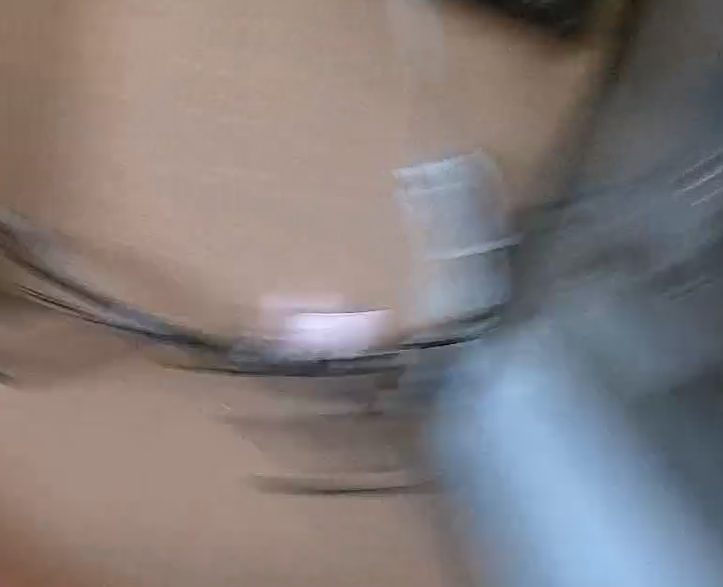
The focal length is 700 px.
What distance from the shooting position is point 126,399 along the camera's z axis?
39.8cm

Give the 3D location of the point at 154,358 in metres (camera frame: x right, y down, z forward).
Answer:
(-0.135, 0.039, 0.445)

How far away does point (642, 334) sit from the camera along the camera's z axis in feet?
1.095

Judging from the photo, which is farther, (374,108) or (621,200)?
(374,108)

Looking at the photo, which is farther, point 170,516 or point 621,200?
point 621,200

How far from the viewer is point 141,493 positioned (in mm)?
333

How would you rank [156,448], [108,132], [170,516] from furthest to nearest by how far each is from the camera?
[108,132] → [156,448] → [170,516]

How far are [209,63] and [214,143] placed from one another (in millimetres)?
53

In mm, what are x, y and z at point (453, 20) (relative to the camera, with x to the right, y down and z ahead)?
(56, -179, 428)

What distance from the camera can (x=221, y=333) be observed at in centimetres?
47.2

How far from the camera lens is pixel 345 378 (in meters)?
0.467

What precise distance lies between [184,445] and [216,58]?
24.0 centimetres

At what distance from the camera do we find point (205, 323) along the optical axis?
48.6 cm

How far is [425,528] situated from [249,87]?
294 mm

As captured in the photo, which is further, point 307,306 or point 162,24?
point 307,306

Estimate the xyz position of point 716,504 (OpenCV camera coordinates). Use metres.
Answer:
(0.145, 0.080, 0.249)

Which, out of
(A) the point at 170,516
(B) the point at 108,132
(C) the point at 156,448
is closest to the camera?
(A) the point at 170,516

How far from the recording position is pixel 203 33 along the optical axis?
0.419 metres

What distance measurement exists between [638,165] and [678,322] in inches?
4.13

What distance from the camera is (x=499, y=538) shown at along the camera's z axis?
14.54 inches

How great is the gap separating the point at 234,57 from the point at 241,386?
0.213 m

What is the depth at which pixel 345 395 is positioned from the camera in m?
0.455

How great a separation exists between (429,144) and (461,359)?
152 millimetres
